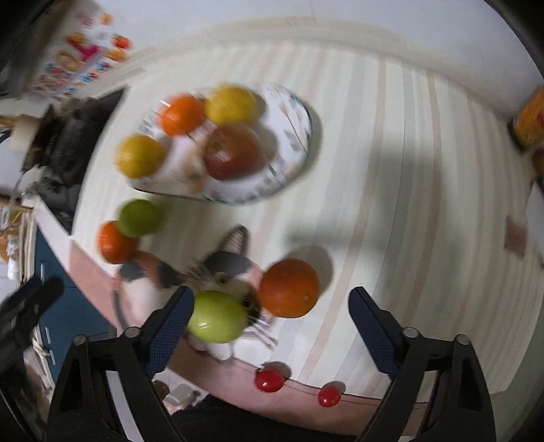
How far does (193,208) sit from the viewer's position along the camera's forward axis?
0.25 meters

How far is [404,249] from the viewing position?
187 millimetres

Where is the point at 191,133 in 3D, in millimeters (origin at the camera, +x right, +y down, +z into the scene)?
(-107, -133, 248)

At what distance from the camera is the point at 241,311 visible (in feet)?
0.63

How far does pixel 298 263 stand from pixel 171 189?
17.4 centimetres

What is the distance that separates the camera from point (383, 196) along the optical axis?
198 mm

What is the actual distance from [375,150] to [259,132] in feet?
0.45

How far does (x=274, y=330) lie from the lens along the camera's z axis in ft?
0.69

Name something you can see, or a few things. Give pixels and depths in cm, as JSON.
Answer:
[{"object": "patterned oval plate", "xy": [296, 136], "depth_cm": 20.8}, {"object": "red apple", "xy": [233, 151], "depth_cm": 17.6}, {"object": "green apple", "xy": [218, 317], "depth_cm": 17.5}]

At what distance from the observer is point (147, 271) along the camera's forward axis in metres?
0.26

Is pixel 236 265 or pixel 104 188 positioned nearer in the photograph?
pixel 236 265

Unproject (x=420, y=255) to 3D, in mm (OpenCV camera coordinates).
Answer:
(159, 26, 182)

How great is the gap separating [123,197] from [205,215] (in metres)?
0.18

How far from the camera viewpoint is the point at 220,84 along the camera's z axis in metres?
0.26

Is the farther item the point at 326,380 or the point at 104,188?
the point at 104,188

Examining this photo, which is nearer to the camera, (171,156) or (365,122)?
(365,122)

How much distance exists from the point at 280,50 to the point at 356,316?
1.215ft

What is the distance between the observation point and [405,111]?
0.645 feet
